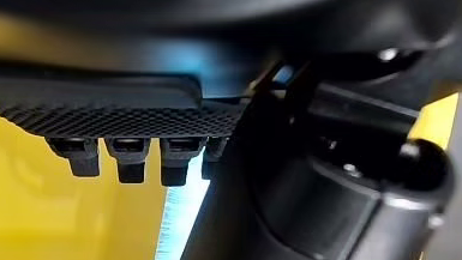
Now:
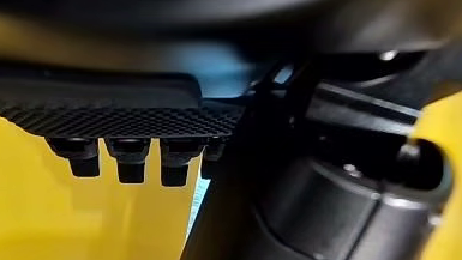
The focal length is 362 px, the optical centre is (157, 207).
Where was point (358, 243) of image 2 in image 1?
on the gripper
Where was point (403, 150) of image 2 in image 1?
on the gripper
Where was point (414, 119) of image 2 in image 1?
on the gripper
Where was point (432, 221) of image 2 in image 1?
on the gripper
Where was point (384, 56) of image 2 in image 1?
on the gripper
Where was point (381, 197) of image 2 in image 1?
on the gripper
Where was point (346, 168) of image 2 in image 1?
on the gripper
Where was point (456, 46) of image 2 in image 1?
on the gripper
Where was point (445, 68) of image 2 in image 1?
on the gripper
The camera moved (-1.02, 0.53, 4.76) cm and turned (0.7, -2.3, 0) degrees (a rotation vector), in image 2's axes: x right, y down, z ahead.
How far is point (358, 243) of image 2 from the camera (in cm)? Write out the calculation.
In image 1: it moves with the camera, so can't triangulate
Estimated depth: about 5.3 cm
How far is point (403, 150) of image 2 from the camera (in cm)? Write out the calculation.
In image 1: it moves with the camera, so can't triangulate
Estimated depth: about 5.8 cm
